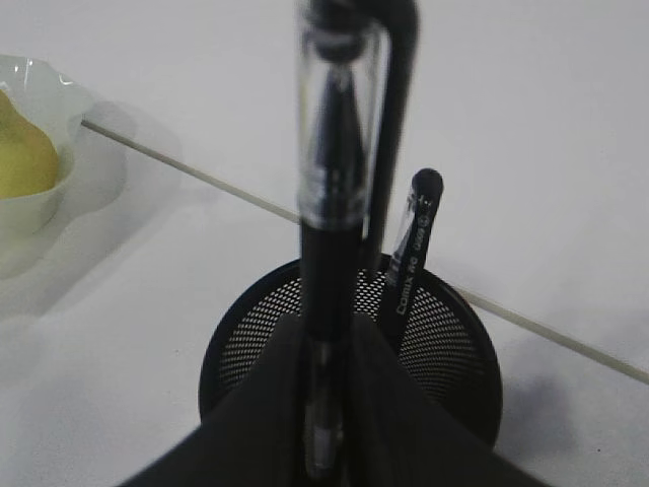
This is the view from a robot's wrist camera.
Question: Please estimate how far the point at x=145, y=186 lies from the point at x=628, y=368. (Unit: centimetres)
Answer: 30.1 centimetres.

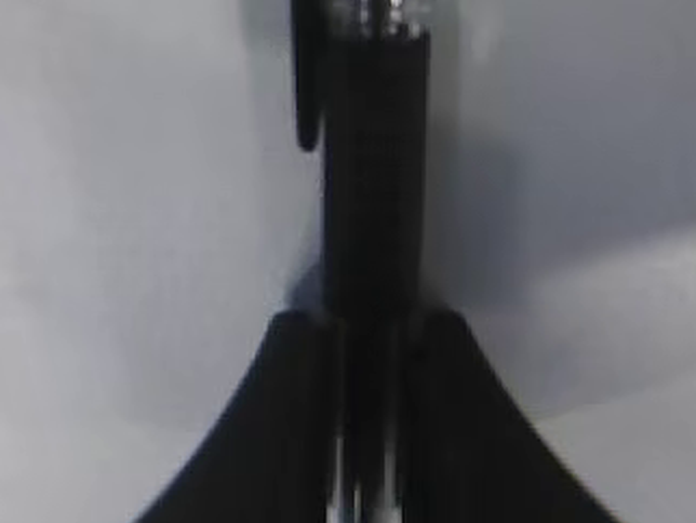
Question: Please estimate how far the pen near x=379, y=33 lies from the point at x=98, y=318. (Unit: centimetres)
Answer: 5.0 centimetres.

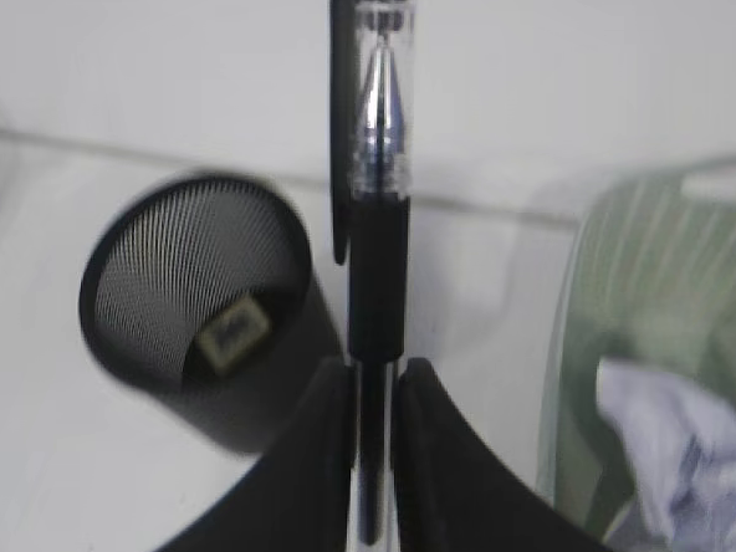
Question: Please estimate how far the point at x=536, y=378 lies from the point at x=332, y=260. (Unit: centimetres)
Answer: 12.6 centimetres.

